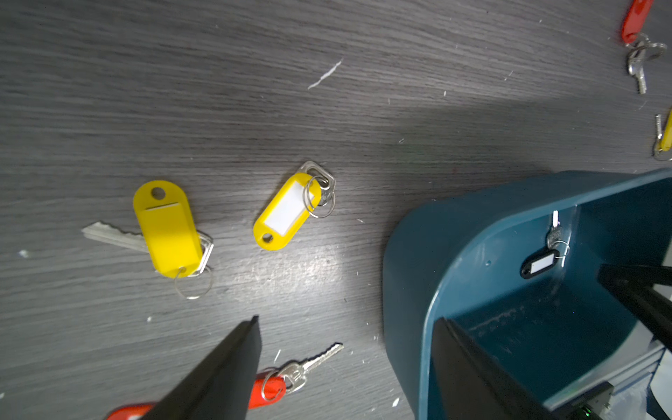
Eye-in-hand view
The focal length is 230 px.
Query: how far should the hand go to the side and up or down to be in front of the yellow-tagged key at (159, 200)
Result: Left 89 mm, up 38 mm
Query: How far forward along the approach axis does the yellow-tagged key at (159, 200) sit relative to the gripper's fingertips?
Result: Approximately 41 mm
